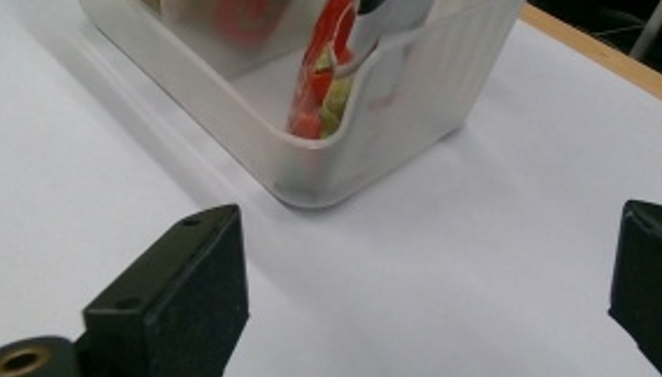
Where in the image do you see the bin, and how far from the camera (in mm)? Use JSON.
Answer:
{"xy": [407, 89], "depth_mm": 200}

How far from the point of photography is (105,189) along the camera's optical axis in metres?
0.24

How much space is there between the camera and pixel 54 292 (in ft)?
0.66

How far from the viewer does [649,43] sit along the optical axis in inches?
56.19

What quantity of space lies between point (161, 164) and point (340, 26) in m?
0.11

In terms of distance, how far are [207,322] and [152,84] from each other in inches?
9.19

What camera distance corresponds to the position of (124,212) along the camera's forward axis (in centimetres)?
22.9

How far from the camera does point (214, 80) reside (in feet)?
0.70

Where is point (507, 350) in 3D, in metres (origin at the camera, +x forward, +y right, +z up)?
(0.195, 0.071, -0.065)

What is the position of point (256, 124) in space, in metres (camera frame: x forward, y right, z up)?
(0.203, -0.029, 0.025)

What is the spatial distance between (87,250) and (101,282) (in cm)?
1.8

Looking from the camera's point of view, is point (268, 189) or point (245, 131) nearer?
point (245, 131)

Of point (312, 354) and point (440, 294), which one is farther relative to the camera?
point (440, 294)

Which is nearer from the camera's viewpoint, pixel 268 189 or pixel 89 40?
pixel 268 189

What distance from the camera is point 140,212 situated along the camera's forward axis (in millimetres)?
230

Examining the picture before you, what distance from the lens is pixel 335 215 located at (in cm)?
23.5

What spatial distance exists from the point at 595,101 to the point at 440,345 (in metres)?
0.22

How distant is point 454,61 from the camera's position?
21.2 cm
